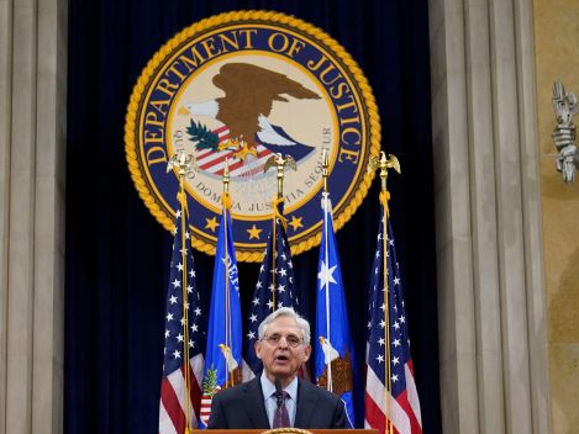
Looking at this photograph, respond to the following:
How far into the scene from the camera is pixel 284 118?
9.89 m

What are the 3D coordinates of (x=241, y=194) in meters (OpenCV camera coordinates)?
(-0.34, -0.16, 9.74)

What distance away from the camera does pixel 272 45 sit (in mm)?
9965

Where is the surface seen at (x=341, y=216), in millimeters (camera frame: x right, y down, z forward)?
(362, -4, 9607)

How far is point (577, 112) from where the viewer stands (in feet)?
27.1

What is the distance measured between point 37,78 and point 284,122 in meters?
1.77

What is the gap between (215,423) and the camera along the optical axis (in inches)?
195

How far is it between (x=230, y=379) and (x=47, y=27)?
297 centimetres

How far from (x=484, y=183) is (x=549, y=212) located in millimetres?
681

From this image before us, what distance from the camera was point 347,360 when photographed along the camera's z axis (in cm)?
851

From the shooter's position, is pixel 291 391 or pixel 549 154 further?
pixel 549 154

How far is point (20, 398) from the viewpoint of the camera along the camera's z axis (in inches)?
346

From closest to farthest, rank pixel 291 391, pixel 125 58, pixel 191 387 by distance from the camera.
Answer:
pixel 291 391 → pixel 191 387 → pixel 125 58

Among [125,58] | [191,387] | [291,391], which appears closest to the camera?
[291,391]

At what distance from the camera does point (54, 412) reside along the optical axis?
29.9ft

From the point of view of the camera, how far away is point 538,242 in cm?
882

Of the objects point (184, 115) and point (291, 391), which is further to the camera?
point (184, 115)

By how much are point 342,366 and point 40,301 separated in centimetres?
212

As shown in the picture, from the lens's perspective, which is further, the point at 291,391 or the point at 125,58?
the point at 125,58

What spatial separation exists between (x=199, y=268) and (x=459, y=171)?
6.40 ft

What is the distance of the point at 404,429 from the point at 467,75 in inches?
109

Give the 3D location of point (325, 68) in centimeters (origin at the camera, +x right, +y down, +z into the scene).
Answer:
(26, -107, 992)

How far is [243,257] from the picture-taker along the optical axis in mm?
9549
